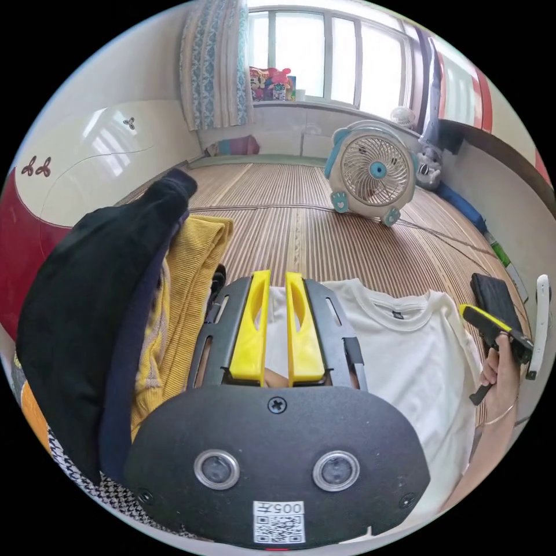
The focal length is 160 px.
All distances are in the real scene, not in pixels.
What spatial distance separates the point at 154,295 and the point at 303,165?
1374mm

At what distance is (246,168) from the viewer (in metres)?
1.029

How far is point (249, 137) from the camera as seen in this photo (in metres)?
1.240

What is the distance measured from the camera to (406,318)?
30.2 cm

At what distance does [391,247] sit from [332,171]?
0.335m

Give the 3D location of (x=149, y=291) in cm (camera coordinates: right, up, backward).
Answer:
(-13.9, -1.1, -14.2)

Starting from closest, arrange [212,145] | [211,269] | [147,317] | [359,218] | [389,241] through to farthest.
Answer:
1. [147,317]
2. [211,269]
3. [389,241]
4. [359,218]
5. [212,145]

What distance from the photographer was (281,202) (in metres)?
0.615

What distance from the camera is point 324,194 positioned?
68.7 centimetres

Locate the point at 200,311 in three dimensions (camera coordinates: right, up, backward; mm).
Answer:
(-98, -38, -186)

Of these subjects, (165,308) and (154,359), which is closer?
(154,359)

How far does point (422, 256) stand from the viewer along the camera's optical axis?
44.3 cm

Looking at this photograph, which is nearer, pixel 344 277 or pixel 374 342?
pixel 374 342

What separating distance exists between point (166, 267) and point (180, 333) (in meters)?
0.083

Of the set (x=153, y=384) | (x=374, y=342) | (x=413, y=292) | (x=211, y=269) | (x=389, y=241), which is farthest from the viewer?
(x=389, y=241)

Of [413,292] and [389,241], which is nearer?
[413,292]

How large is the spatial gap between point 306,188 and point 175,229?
73.5 cm

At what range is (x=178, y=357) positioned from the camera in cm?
15.6

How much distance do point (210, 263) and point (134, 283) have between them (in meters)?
0.109

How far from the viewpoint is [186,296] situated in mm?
181

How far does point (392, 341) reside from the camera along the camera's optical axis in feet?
0.911

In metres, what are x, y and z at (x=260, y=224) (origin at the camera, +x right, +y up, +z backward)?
(-0.063, 0.185, -0.510)

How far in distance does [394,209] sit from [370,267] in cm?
31.1
